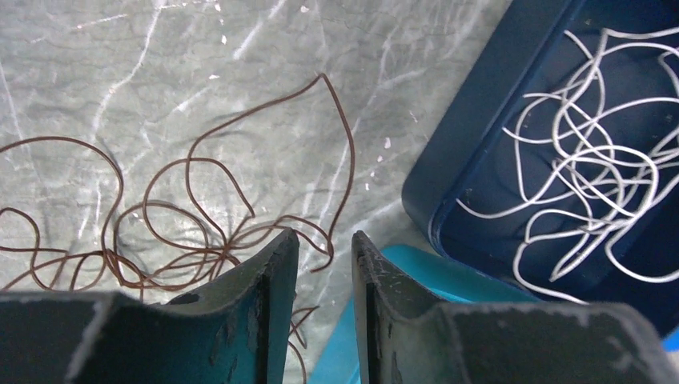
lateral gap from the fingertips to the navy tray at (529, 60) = Right 9 cm
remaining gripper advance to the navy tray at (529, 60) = 7 cm
